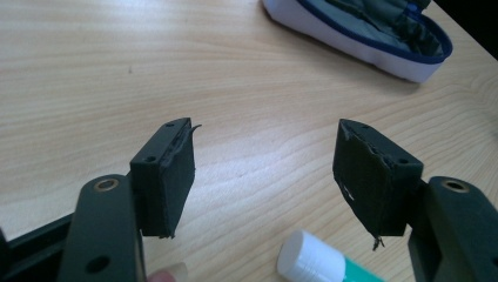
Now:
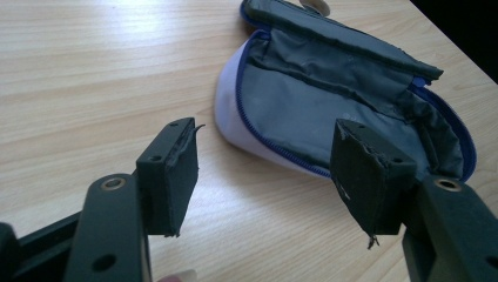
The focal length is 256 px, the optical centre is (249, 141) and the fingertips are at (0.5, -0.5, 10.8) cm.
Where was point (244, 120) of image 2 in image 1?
out of view
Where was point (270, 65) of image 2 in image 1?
out of view
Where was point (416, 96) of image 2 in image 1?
[409, 19]
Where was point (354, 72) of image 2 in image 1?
out of view
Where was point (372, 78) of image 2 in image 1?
[375, 2]
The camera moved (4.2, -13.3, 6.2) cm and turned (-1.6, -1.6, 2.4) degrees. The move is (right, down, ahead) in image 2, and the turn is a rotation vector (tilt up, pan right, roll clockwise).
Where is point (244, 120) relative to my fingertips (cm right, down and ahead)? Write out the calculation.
Match in image 1: out of view, so can't triangulate
Depth: about 16.0 cm
Right of the camera = (x - centre x) * depth / focal length = (244 - 249) * 16.0 / 256 = -0.3 cm
Down from the camera = (y - centre y) * depth / focal length = (120 - 141) * 16.0 / 256 = -1.3 cm
Offset = (right, down, depth) - fingertips = (-0.3, -1.3, 16.0) - (0.5, -0.5, 10.8) = (-0.8, -0.8, 5.2) cm
Between the fingers? no
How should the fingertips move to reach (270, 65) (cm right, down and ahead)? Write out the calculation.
Match in image 1: out of view, so can't triangulate
Depth: about 24.3 cm
Right of the camera = (x - centre x) * depth / focal length = (270 - 249) * 24.3 / 256 = 2.0 cm
Down from the camera = (y - centre y) * depth / focal length = (65 - 141) * 24.3 / 256 = -7.2 cm
Offset = (right, down, depth) - fingertips = (2.0, -7.2, 24.3) - (0.5, -0.5, 10.8) = (1.5, -6.7, 13.5) cm
Between the fingers? no
